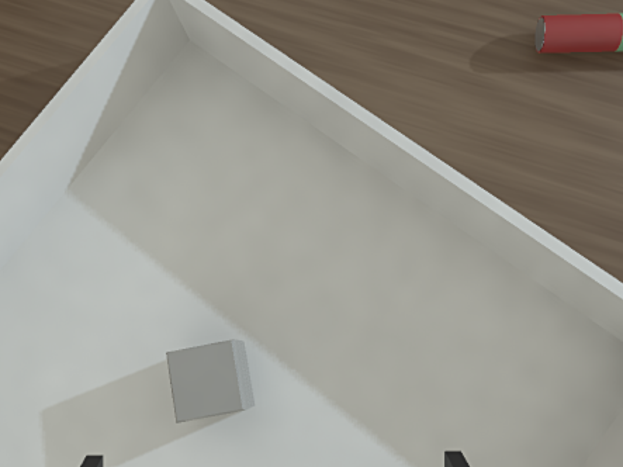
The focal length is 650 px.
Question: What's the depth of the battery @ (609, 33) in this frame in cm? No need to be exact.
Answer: 32 centimetres.

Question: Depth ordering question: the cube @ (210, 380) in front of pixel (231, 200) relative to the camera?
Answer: Yes.

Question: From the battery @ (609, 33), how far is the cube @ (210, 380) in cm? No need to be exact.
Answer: 25 centimetres.

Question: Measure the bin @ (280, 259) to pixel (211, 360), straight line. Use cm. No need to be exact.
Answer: 6 centimetres.

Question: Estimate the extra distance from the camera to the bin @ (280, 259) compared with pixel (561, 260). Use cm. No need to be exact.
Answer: 6 centimetres.

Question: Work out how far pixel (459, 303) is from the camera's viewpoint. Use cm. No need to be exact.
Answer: 32 centimetres.

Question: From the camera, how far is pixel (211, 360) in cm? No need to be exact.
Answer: 29 centimetres.

